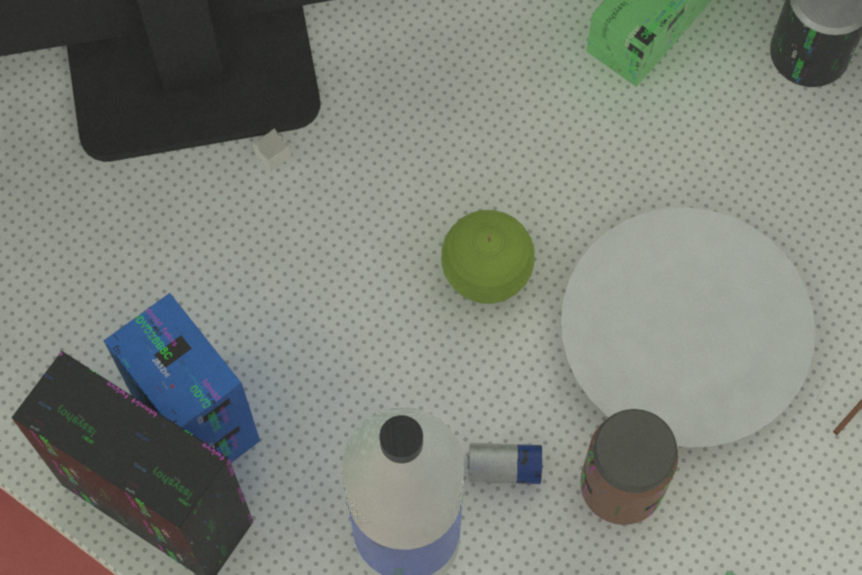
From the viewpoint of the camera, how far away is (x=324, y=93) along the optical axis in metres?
1.707

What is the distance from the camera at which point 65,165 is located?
1682 millimetres

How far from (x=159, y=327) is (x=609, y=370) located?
0.397 m

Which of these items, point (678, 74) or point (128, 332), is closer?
point (128, 332)

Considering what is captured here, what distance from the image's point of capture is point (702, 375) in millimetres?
1608

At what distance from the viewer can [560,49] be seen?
1.722m

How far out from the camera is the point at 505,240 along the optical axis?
157.8cm

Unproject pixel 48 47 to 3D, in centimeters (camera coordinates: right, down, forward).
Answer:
(-33.4, -21.0, 163.3)

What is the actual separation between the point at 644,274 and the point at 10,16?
587mm

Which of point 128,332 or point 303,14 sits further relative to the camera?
point 303,14

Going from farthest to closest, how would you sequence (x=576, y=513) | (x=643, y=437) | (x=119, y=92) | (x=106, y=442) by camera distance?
(x=119, y=92) → (x=576, y=513) → (x=643, y=437) → (x=106, y=442)

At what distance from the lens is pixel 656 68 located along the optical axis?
171.6 cm

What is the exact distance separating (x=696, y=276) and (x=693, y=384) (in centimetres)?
9.9

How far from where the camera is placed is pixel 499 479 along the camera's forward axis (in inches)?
61.33

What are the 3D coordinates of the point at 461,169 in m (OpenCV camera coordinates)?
(0.027, -0.106, 1.681)

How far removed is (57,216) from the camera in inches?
65.55

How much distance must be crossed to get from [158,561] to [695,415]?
0.469 meters
